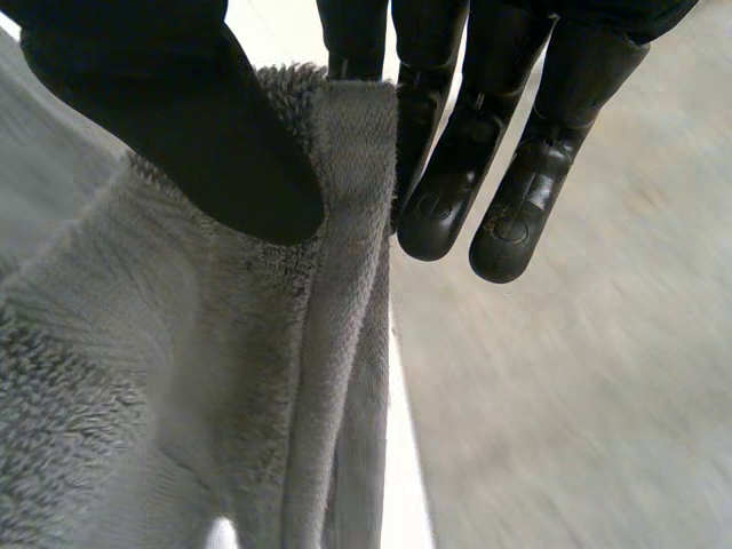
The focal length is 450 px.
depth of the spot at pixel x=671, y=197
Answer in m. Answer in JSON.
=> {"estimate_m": 0.698}
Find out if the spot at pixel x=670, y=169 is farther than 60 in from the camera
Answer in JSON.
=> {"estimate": false}
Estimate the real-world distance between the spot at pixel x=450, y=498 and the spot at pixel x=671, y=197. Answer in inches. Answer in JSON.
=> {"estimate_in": 22.5}
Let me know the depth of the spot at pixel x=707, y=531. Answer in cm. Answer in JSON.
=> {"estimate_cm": 51.0}
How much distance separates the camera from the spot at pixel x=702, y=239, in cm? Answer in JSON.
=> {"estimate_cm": 64.9}
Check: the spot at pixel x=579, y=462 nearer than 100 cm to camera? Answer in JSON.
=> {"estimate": true}
